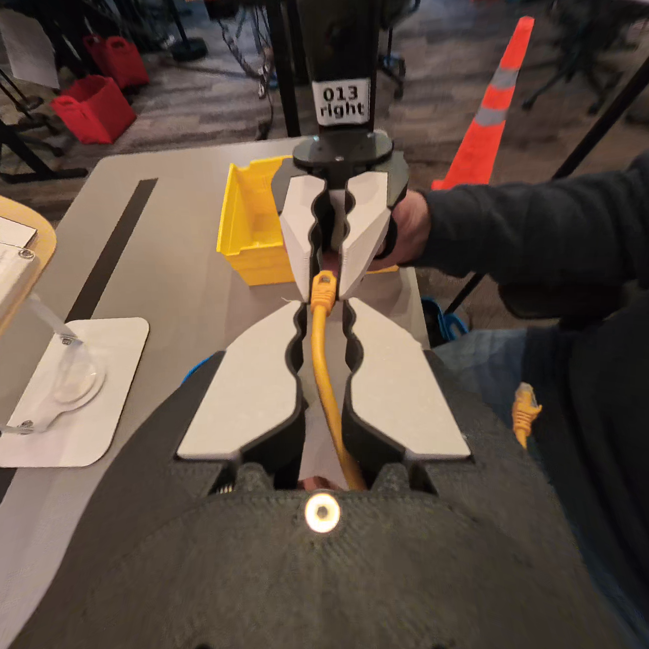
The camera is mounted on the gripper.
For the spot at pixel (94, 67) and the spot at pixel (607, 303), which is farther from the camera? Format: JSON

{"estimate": "spot at pixel (94, 67)"}

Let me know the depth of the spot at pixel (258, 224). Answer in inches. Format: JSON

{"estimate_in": 21.5}

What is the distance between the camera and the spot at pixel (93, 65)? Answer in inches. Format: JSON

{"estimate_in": 93.4}

